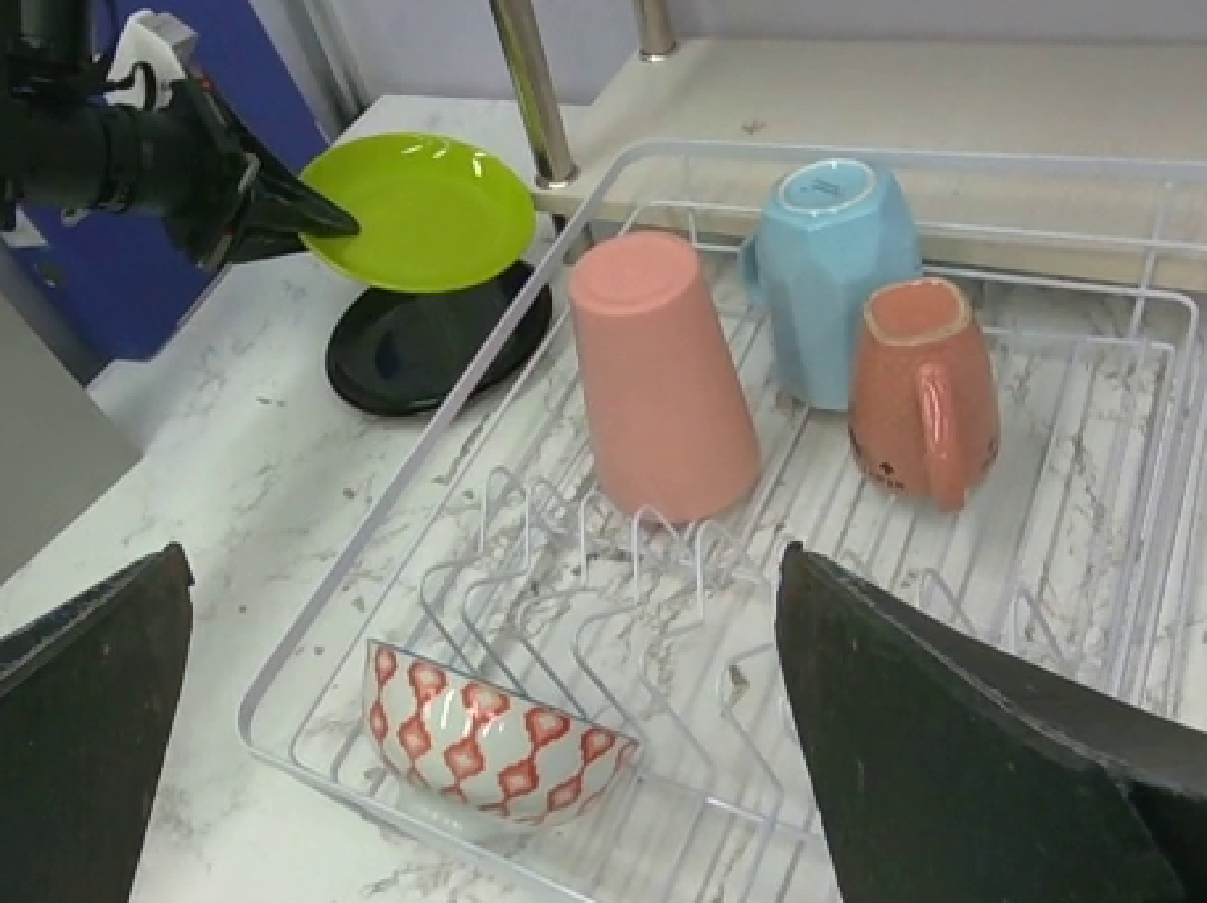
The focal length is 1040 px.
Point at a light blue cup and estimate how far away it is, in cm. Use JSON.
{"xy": [835, 233], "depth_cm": 48.0}
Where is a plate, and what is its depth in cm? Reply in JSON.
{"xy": [442, 209], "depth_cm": 64.8}
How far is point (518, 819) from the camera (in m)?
0.376
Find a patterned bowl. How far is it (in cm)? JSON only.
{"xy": [466, 737], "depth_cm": 36.3}
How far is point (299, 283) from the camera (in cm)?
80.9
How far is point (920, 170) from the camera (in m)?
0.590
